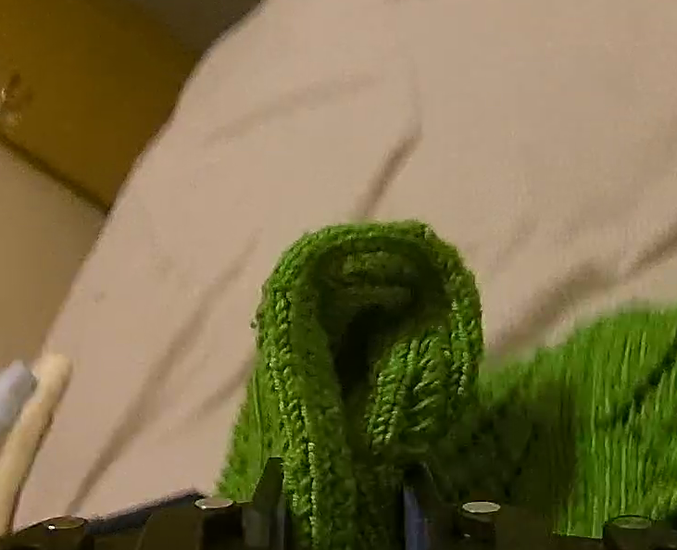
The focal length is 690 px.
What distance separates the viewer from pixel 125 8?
7.864ft

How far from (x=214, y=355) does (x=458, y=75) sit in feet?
0.852

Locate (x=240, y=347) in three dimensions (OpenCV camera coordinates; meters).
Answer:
(-0.067, 0.049, 0.469)

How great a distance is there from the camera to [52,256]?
2.081 meters

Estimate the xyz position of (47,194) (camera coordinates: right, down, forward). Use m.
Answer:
(-0.949, -0.271, 2.125)

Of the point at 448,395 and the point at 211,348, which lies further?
the point at 211,348

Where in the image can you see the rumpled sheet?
[676, 16]

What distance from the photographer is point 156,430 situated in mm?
503

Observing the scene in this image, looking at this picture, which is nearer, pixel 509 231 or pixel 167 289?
pixel 509 231

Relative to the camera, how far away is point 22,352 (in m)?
1.922

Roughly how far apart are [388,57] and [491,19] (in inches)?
4.61

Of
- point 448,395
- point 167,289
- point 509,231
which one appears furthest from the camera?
point 167,289

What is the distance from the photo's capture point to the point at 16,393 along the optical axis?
83.6 centimetres

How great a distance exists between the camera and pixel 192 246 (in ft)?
2.206

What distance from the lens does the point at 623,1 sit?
0.323 m

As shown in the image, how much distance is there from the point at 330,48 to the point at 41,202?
5.643 ft

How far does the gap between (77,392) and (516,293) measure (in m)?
0.616

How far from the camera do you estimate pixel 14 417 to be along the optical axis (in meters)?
0.827
